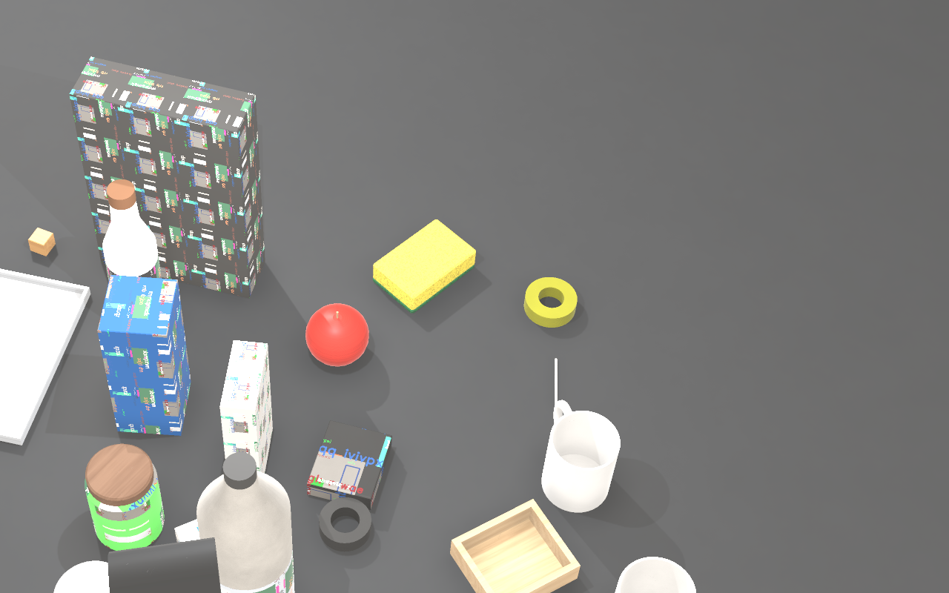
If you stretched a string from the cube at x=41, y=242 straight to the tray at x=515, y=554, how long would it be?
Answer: 0.70 metres or so.
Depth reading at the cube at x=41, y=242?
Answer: About 1.94 metres.
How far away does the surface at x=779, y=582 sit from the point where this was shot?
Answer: Close to 1.74 metres.
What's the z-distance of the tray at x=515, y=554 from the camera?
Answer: 1.74 metres from the camera.
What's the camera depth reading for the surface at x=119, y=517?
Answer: Looks like 1.65 metres.
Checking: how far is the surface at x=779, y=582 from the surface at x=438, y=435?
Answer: The distance is about 0.42 metres.
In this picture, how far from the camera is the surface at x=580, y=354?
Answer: The camera is 1.91 metres from the surface at x=580, y=354.
